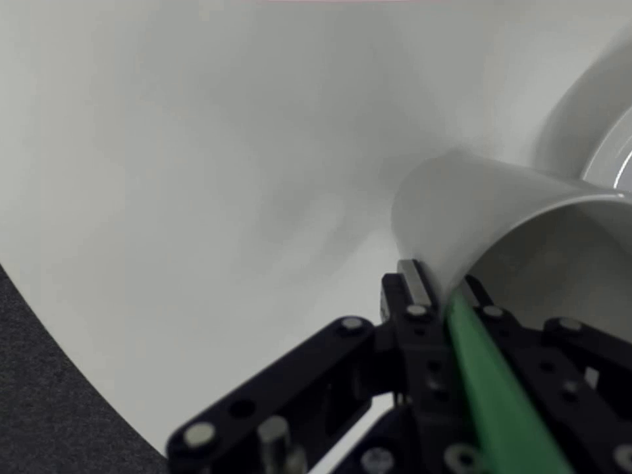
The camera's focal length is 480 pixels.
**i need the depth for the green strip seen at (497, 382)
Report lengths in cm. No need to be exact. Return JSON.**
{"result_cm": 9}

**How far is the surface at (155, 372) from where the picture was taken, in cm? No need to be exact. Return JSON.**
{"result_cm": 33}

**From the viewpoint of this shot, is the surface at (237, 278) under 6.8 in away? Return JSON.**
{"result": false}

